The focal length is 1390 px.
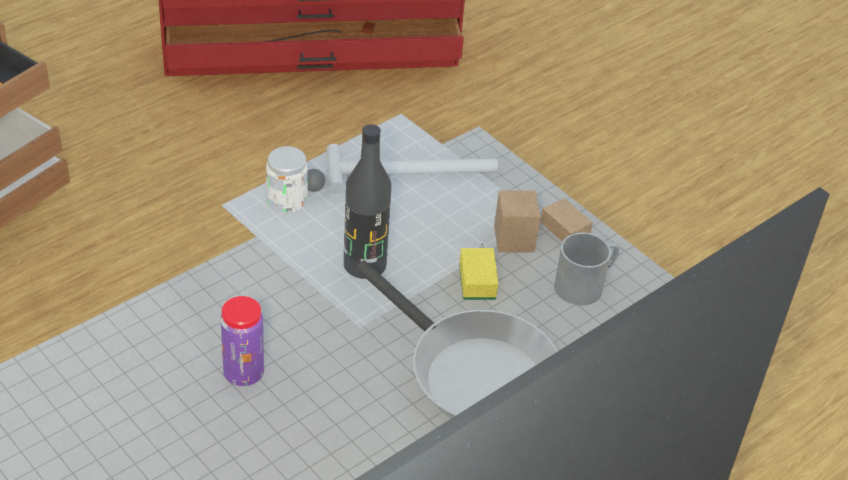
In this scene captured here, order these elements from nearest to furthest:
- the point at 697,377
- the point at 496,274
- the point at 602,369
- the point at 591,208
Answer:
the point at 602,369, the point at 697,377, the point at 496,274, the point at 591,208

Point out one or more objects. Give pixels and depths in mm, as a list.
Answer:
- jar (287,179): 2456 mm
- hammer (403,166): 2596 mm

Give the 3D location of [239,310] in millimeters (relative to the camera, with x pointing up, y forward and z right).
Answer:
(-108, 2132, -283)

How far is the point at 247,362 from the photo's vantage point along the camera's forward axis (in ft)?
7.129

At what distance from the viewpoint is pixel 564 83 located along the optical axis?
13.663 feet

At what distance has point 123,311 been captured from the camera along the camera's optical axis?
91.25 inches

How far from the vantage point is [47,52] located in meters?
4.113

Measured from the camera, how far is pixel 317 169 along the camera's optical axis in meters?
2.547

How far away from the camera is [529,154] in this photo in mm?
3914

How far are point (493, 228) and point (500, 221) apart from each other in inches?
3.08

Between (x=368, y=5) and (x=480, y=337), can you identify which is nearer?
(x=480, y=337)

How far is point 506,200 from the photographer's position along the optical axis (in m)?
2.447

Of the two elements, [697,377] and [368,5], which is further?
[368,5]

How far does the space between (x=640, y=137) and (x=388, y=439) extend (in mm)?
2054

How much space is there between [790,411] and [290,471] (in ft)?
5.239

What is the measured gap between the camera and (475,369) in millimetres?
2269

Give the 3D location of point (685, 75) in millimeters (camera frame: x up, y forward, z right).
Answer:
(501, 4233, 796)

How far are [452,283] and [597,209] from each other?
1422 millimetres
